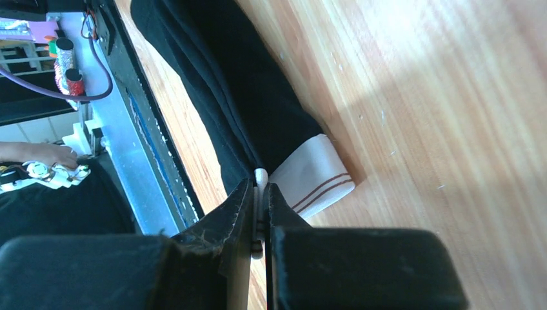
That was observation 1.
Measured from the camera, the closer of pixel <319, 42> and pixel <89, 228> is pixel <319, 42>.
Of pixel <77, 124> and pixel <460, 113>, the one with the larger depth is pixel <77, 124>.
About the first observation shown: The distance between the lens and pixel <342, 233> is 1.3 inches.
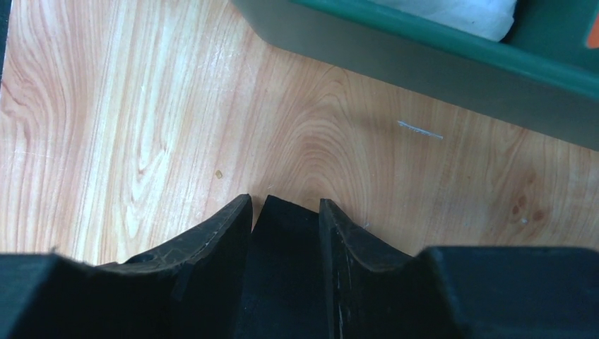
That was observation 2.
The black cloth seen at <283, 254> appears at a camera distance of 6.1 inches.
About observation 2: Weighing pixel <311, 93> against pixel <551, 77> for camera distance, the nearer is pixel <551, 77>.
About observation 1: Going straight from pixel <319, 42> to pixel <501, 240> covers 4.8 inches.
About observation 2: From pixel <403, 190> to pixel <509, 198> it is 2.1 inches.
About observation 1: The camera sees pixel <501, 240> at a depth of 4.4 inches.
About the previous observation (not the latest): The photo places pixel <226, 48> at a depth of 7.4 inches.
